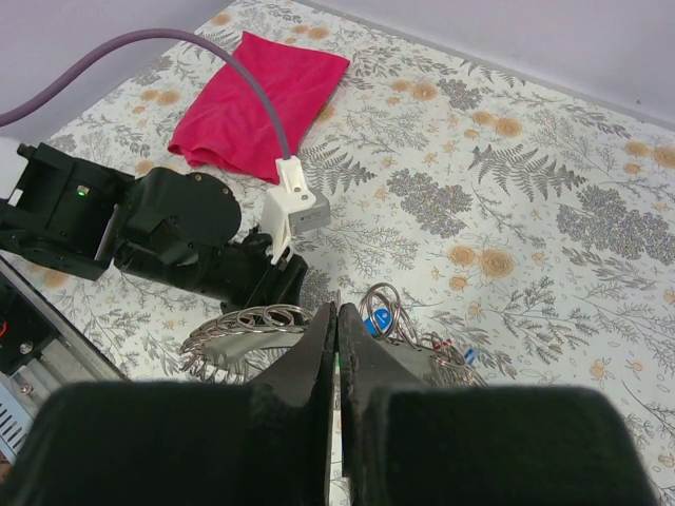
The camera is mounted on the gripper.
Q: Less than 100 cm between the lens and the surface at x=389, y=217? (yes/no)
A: yes
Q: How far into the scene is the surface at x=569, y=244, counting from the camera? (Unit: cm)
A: 50.9 cm
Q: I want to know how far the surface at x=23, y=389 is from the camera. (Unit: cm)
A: 47.6 cm
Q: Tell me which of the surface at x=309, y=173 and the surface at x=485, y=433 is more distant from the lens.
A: the surface at x=309, y=173
